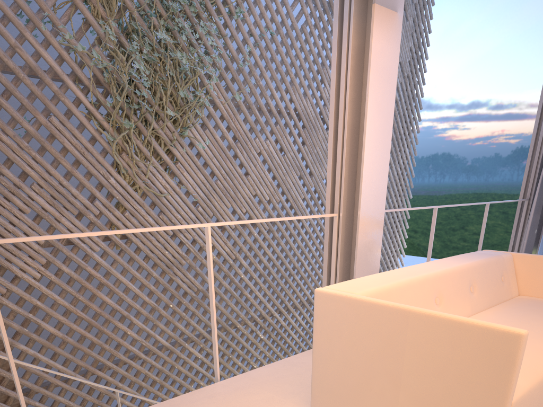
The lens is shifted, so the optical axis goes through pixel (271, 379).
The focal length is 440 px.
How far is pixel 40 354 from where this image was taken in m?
2.37

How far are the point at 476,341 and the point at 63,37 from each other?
98.4 inches

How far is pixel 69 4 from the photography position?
3202mm

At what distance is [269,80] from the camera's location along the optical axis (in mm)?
3049

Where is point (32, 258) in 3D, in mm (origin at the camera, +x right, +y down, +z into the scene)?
(-1238, -623, 2256)

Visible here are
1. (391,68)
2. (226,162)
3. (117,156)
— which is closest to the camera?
(391,68)

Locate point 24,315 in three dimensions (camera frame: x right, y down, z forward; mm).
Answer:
(-1273, -326, 2249)

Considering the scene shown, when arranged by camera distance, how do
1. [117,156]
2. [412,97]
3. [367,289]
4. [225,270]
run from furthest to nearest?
[412,97] > [225,270] > [117,156] > [367,289]

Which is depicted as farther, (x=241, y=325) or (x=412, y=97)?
(x=412, y=97)

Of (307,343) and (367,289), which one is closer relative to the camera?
(367,289)

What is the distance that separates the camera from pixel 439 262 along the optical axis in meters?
1.41

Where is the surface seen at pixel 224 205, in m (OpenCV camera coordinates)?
(-0.33, -1.21, 3.04)

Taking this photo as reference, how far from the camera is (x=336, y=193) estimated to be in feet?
5.11

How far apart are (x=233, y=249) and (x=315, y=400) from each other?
7.50ft

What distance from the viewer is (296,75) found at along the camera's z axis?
130 inches

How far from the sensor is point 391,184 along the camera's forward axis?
4.97m

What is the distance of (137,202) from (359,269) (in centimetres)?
161

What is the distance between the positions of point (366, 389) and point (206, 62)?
2.59 metres

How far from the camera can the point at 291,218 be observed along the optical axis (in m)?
1.43

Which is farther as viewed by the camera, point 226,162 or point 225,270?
point 225,270

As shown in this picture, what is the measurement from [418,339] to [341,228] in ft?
2.70

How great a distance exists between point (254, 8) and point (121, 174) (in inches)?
58.0

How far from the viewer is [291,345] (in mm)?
4089
